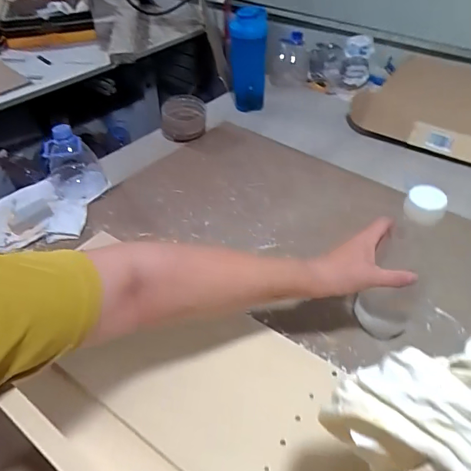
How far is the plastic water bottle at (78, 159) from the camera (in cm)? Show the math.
Edge pixels: (53, 127), (89, 203)
Physical size: about 15.8 cm
Apparent size = sqrt((89 - 53)^2 + (203 - 127)^2) = 84 px
Focal length: about 420 px
Distance from the camera = focal length * physical size / apparent size = 420 * 15.8 / 84 = 79.0 cm
